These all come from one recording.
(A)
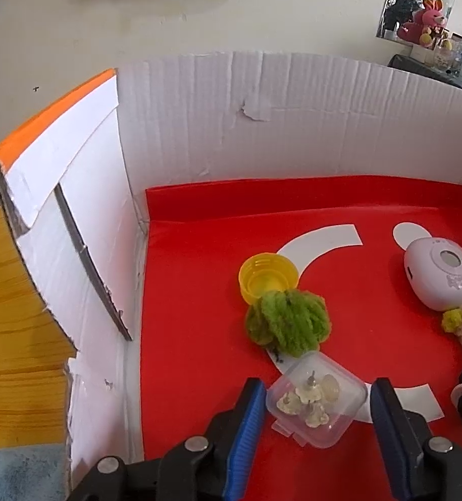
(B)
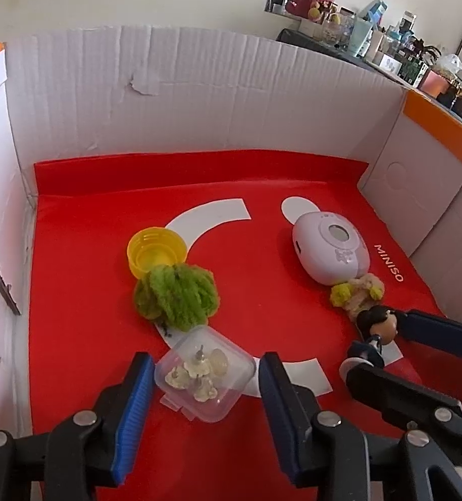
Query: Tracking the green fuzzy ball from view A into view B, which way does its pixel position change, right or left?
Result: left
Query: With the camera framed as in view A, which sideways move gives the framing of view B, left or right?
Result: right
